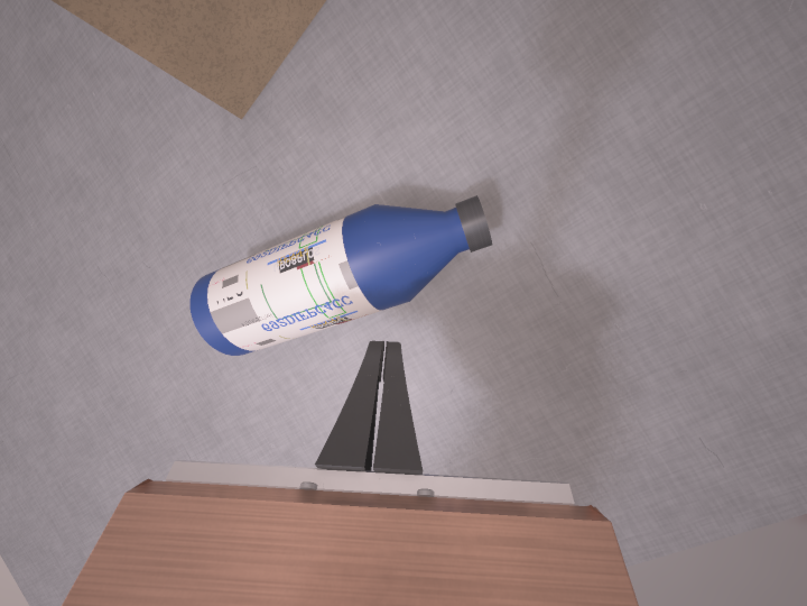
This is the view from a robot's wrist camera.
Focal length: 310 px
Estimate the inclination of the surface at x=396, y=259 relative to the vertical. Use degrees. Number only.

60

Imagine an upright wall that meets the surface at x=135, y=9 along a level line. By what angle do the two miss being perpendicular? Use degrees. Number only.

90

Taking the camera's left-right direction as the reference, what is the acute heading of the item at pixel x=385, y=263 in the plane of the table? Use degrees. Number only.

19

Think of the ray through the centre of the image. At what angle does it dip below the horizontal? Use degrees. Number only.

75

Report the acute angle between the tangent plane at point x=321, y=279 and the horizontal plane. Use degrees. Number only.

6

